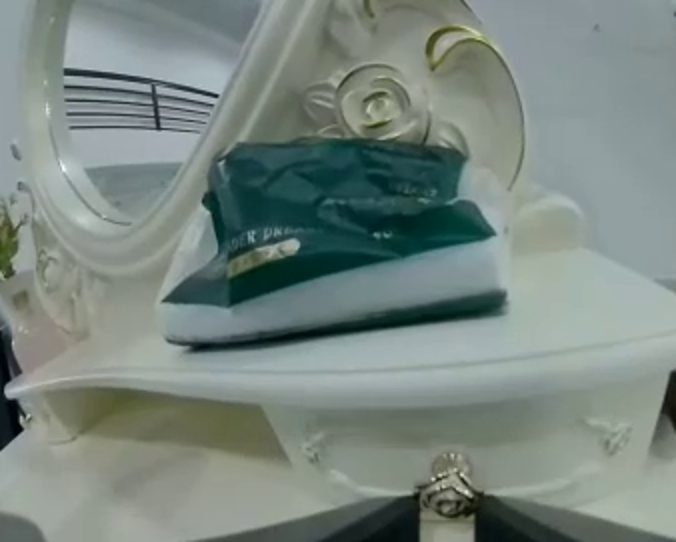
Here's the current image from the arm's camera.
[request] How far is pixel (x=387, y=191) beyond pixel (x=327, y=447) as seen from the camera (cm)? Leave out the unit.
[reply] 2.7
[request] How far into the scene is pixel (x=539, y=375), counting from the camera (cm)? Leave out the unit.
[reply] 6.2
[request] If you measured straight from pixel (x=387, y=191) to pixel (x=579, y=227) with a ruler, what would you get (cm)? Leave out the unit.
[reply] 13.2
[request] Compute the depth of pixel (x=579, y=227) in camera coordinates. Report lengths in cm. Leave out the unit.
[reply] 15.7
